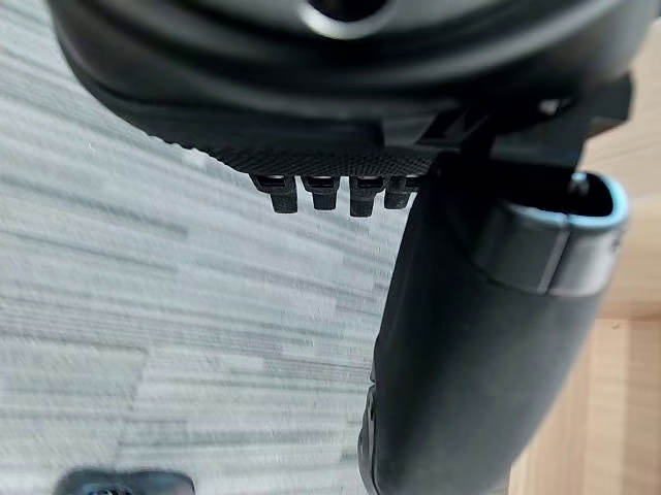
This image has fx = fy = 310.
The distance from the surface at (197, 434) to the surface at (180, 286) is 26.1 centimeters.
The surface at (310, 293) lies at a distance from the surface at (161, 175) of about 35.1 centimeters.
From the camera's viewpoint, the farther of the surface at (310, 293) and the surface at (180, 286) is the surface at (310, 293).
